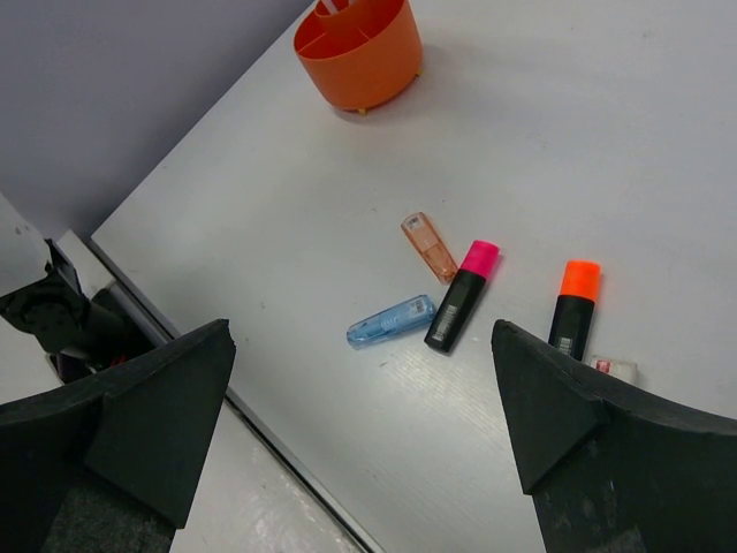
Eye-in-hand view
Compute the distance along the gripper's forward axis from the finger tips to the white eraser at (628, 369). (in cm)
6.8
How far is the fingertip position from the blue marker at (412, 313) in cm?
25.2
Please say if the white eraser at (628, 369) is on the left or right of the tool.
right
